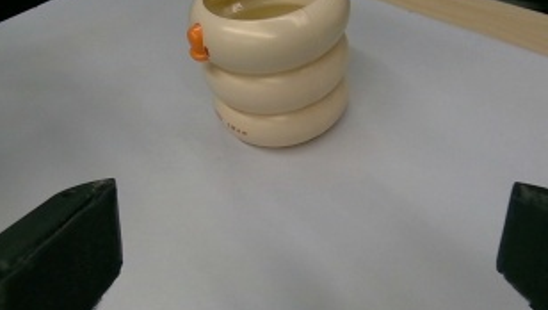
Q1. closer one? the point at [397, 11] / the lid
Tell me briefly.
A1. I can't see the lid here.

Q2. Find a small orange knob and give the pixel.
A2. [196, 43]

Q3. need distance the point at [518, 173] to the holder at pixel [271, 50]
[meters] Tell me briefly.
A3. Going straight from the point at [518, 173] to the holder at pixel [271, 50] covers 0.172 m.

